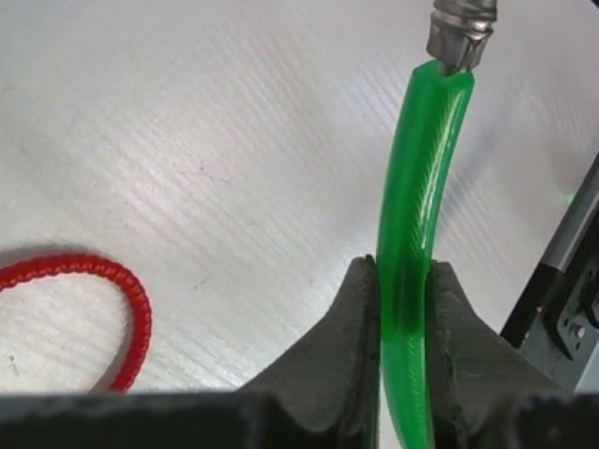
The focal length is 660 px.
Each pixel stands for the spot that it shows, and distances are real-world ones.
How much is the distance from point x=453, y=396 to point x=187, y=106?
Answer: around 15.1cm
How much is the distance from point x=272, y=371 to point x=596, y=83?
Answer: around 37.2cm
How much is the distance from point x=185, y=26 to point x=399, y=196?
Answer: around 10.2cm
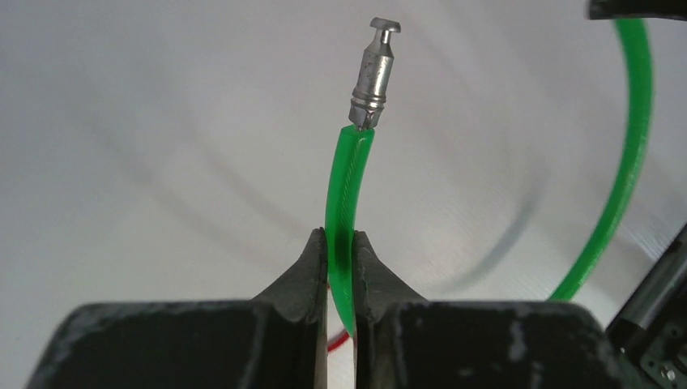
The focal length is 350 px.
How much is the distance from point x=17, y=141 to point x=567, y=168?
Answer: around 44.9cm
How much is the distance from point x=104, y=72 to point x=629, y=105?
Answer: around 45.8cm
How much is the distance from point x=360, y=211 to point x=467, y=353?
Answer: around 26.1cm
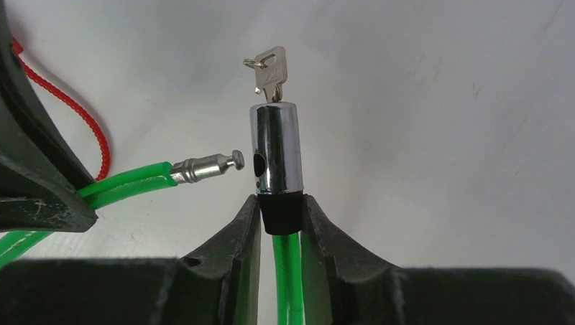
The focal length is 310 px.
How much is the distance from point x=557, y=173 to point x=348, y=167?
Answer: around 18.5cm
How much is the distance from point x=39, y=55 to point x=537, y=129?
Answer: around 40.1cm
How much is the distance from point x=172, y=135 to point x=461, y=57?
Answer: around 24.1cm
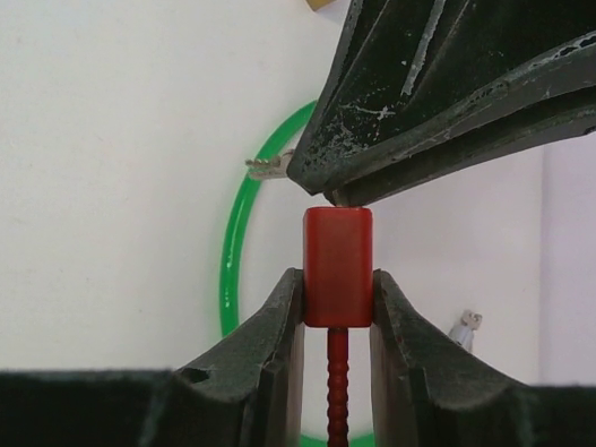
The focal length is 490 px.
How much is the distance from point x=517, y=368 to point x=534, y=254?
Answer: around 15.0cm
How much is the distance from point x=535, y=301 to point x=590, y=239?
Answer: around 10.7cm
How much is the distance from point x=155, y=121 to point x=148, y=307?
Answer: around 10.6cm
